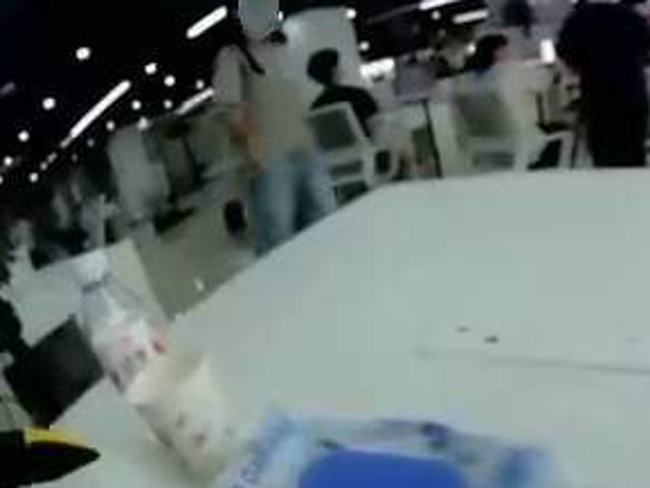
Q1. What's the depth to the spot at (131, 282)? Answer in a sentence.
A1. Relative to the camera, the spot at (131, 282) sits at a depth of 200.2 centimetres.

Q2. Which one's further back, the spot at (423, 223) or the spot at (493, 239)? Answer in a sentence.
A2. Of the spot at (423, 223) and the spot at (493, 239), the more distant from the viewpoint is the spot at (423, 223).

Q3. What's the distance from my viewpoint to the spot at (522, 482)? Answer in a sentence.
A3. The range from the camera to the spot at (522, 482) is 18.6 centimetres.

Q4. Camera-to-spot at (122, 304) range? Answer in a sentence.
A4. Relative to the camera, the spot at (122, 304) sits at a depth of 37.4 centimetres.

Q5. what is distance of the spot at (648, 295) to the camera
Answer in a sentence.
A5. The distance from the camera to the spot at (648, 295) is 34.0 centimetres.

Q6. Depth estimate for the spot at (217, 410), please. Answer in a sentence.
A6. The camera is separated from the spot at (217, 410) by 32.9 centimetres.

